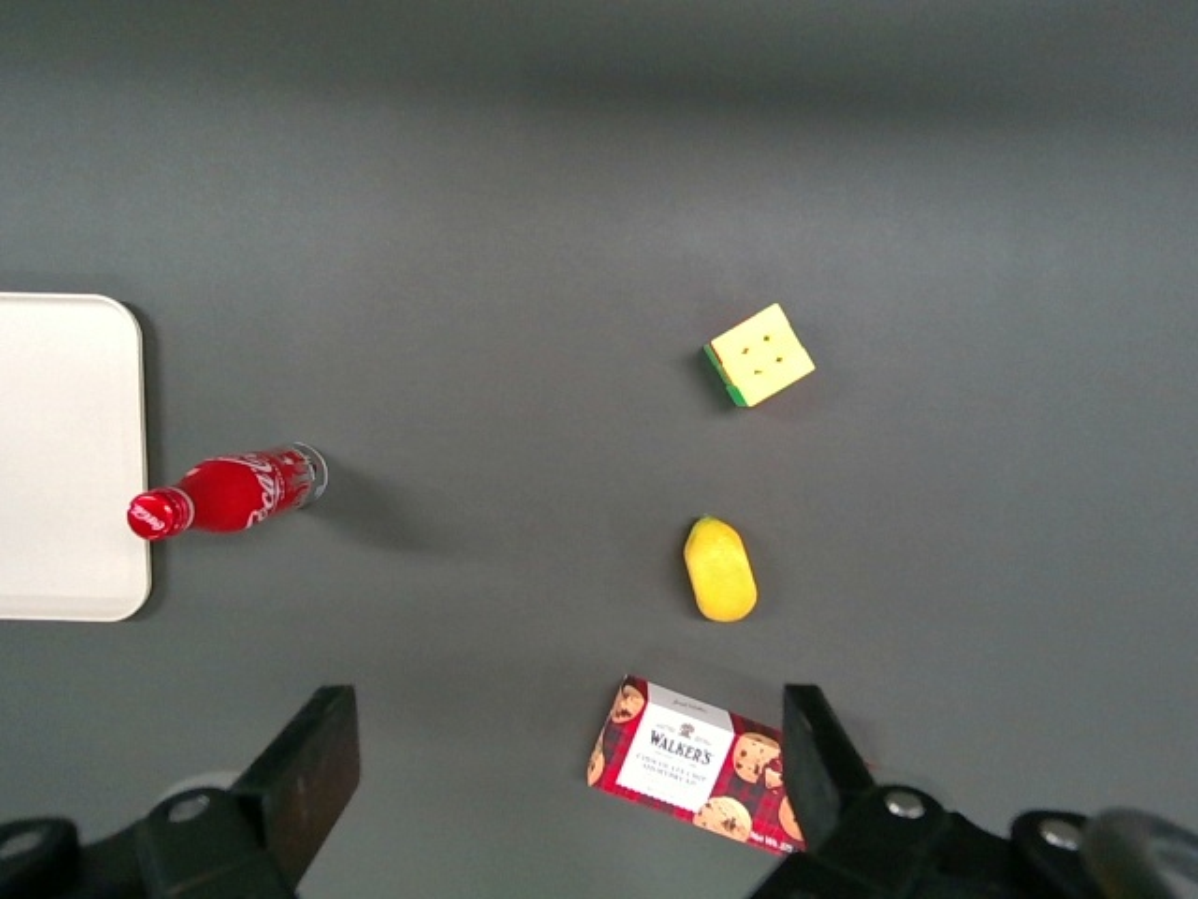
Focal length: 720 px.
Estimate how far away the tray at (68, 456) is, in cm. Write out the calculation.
Real span ≈ 27.0 cm
Edges: (75, 294), (75, 620)
Span in pixels = 620 - 294 = 326 px
Depth = focal length * real span / span in pixels = 720 * 27.0 / 326 = 59.6 cm
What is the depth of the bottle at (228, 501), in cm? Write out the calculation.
Real span ≈ 5.0 cm
Edges: (221, 457), (233, 530)
Span in pixels = sqrt((233 - 221)^2 + (530 - 457)^2) = 74 px
Depth = focal length * real span / span in pixels = 720 * 5.0 / 74 = 48.6 cm
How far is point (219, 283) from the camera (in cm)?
58.2
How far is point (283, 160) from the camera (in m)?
0.574
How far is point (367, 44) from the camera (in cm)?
56.7
